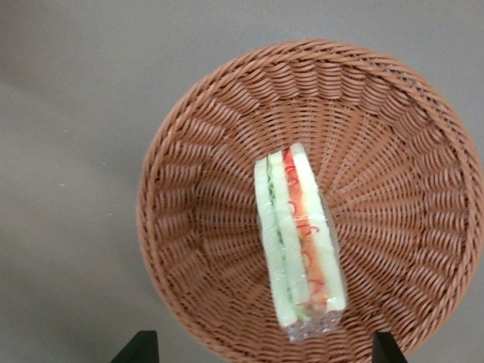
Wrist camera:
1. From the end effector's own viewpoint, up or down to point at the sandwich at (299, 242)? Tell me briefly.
Head up to aim at the sandwich at (299, 242).
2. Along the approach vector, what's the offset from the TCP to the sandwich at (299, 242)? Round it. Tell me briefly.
0.10 m in the pointing direction.
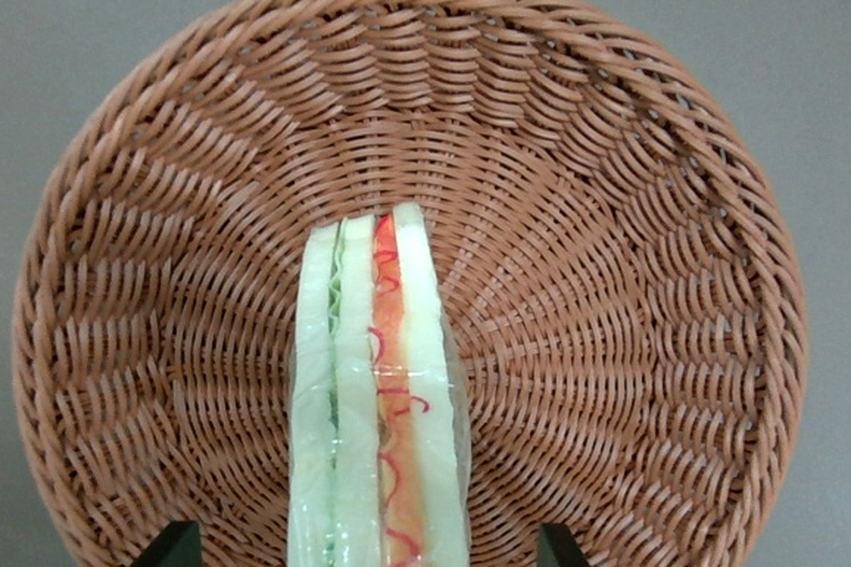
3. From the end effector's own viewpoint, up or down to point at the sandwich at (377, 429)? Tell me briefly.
Head up to aim at the sandwich at (377, 429).
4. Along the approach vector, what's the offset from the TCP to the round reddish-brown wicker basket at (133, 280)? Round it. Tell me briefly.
0.08 m in the pointing direction.
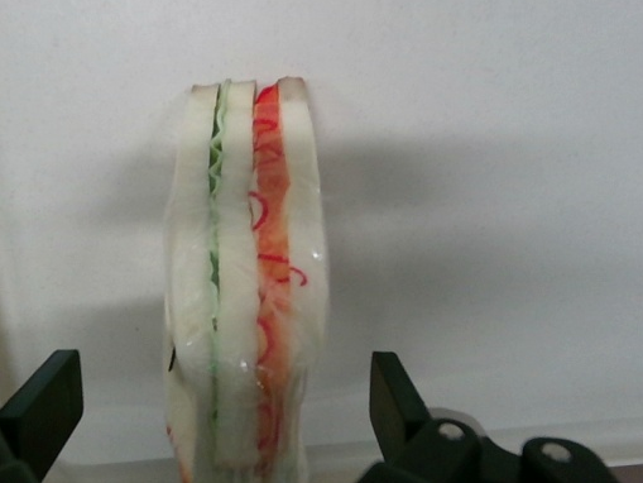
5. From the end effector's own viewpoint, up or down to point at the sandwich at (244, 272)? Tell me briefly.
Head up to aim at the sandwich at (244, 272).
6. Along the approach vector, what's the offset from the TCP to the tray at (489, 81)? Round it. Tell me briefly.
0.06 m in the pointing direction.
